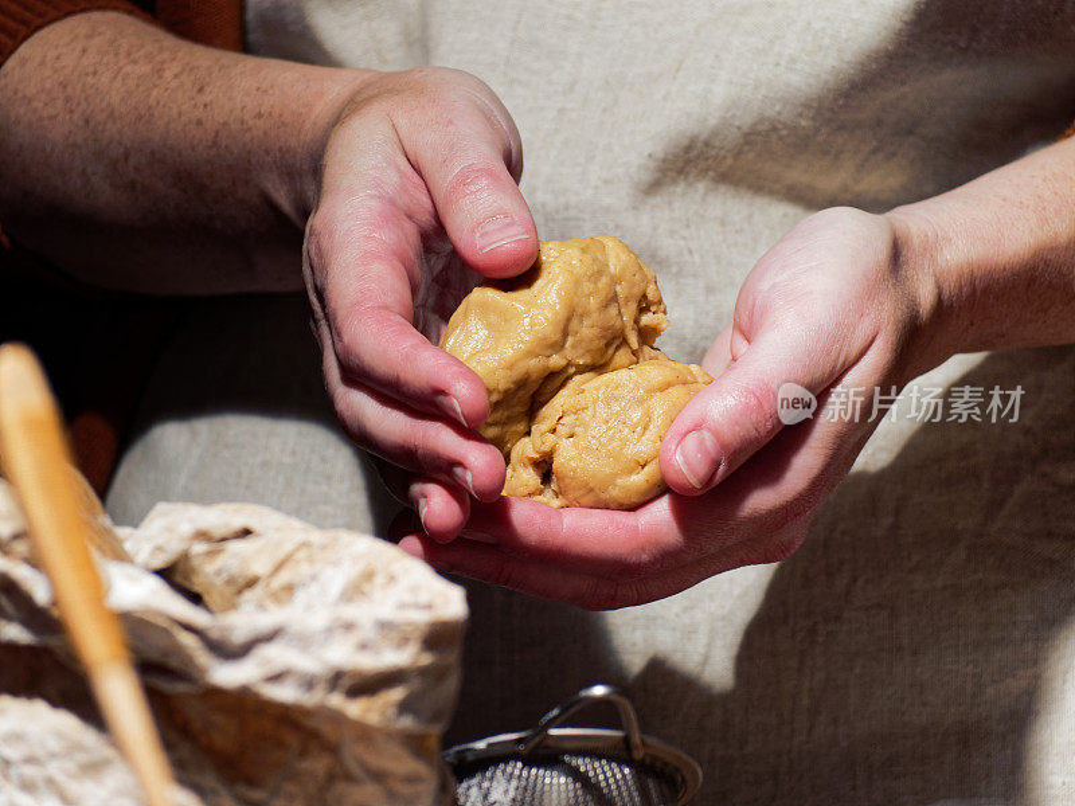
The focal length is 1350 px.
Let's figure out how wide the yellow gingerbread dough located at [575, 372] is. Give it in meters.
About 0.093 meters.
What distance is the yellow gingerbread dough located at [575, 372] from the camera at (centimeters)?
About 47.4 centimeters.
